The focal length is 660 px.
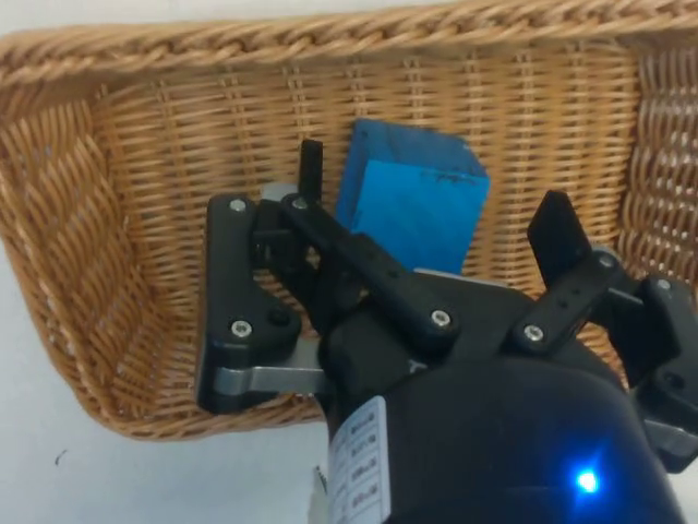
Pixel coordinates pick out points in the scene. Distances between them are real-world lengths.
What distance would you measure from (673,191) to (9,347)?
0.341 meters

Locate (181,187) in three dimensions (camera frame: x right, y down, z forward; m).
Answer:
(-0.076, -0.039, 0.299)

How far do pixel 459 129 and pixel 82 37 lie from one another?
0.160m

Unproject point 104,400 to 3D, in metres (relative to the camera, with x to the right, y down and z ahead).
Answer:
(-0.112, 0.057, 0.303)

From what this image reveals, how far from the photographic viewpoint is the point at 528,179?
1.045 ft

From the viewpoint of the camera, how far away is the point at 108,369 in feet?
0.999

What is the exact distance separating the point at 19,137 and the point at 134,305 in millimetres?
104

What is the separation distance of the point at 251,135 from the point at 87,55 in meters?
0.086

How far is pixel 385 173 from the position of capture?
0.791ft

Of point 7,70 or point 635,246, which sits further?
point 635,246

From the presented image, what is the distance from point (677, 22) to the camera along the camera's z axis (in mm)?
229

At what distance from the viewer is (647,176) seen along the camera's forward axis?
1.037 ft

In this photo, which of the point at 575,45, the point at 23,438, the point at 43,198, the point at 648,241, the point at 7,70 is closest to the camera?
the point at 7,70

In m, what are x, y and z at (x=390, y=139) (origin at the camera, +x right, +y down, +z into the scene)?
(0.016, -0.054, 0.268)

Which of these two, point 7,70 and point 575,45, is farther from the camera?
point 575,45

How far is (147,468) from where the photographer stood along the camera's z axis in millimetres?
415

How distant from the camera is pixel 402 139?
27.3 cm

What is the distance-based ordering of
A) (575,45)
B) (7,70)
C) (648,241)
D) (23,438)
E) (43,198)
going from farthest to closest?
(23,438)
(648,241)
(575,45)
(43,198)
(7,70)

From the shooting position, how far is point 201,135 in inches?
11.34

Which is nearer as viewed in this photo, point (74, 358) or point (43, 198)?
point (43, 198)

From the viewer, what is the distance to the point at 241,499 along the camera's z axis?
438 mm

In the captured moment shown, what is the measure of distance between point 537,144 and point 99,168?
0.642 ft

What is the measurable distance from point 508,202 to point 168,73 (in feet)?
0.546
